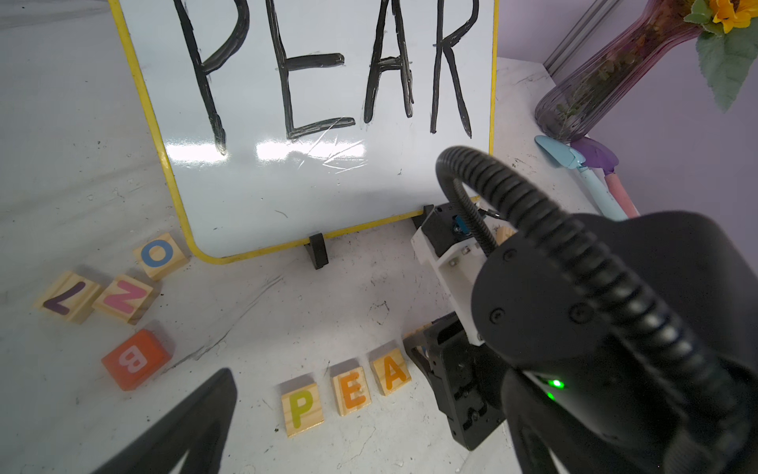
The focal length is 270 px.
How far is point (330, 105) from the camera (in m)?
0.250
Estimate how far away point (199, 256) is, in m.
0.233
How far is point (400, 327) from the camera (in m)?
0.286
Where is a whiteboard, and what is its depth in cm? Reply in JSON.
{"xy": [267, 183], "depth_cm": 24.3}
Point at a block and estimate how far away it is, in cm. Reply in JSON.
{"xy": [140, 356], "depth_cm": 20.4}
